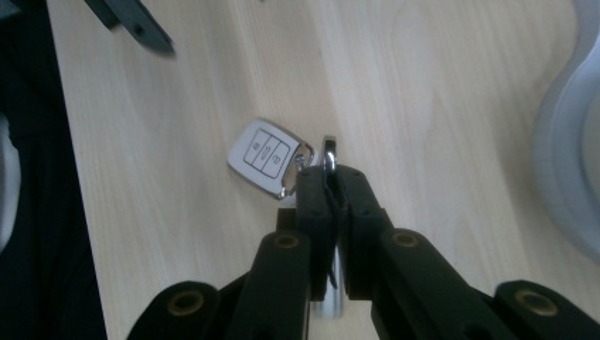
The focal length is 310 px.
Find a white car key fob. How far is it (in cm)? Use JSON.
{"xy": [269, 153], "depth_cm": 19.7}
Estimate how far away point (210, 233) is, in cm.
21.2
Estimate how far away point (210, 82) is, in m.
0.22
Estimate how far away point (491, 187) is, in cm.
20.5
